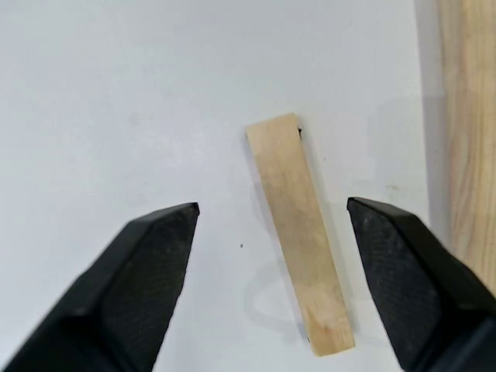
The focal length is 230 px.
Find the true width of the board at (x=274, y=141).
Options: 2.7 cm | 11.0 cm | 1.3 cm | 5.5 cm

2.7 cm

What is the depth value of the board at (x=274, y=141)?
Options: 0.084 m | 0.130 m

0.130 m

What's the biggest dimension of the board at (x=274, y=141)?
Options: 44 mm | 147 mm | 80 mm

147 mm

